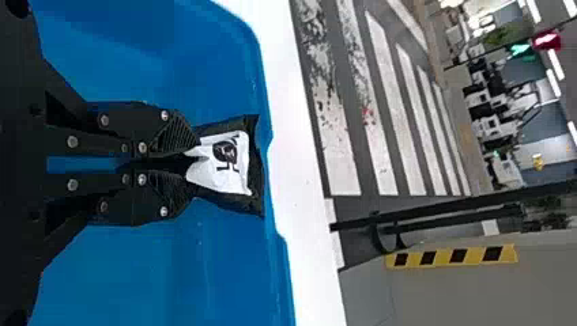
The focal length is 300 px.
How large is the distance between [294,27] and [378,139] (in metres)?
1.261

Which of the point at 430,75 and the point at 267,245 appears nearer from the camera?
the point at 267,245

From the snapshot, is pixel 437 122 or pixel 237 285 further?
pixel 437 122

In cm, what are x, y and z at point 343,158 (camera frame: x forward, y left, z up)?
(211.4, -36.5, 2.6)

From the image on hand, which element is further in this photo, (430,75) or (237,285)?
(430,75)

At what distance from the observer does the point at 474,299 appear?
1782 mm

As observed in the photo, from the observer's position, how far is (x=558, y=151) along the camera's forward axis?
6.289 meters

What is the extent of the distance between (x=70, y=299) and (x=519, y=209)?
200.2 cm

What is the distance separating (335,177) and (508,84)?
7.127 m

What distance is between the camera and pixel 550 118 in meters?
6.384

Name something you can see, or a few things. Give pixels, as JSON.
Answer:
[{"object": "black packet", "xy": [240, 166]}]

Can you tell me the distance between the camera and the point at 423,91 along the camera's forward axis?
15.856 ft

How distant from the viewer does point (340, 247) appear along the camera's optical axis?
178.4 cm

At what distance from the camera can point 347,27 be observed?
292.3 centimetres

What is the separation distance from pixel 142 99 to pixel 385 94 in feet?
10.872

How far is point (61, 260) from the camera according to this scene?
19.4 cm

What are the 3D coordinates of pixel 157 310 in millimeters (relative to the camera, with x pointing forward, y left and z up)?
(230, 106, -117)

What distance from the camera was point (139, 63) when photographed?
10.55 inches
